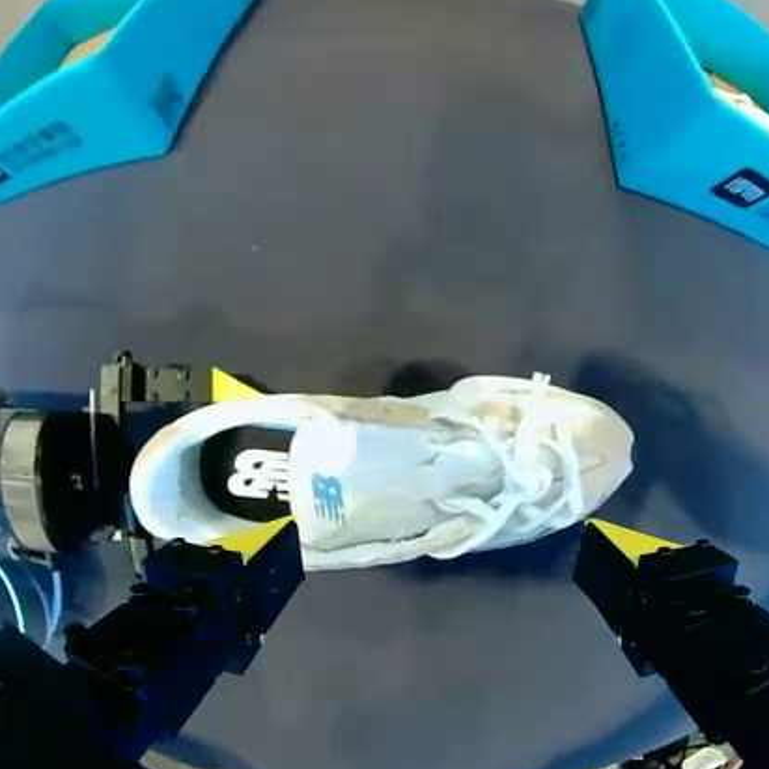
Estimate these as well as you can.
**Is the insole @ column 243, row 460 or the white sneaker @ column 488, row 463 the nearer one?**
the white sneaker

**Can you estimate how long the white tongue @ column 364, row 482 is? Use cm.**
9.5 cm

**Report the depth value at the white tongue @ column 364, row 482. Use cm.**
16.6 cm

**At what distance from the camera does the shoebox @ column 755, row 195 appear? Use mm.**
244 mm

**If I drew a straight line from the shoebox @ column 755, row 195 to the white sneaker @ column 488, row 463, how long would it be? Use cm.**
34.6 cm

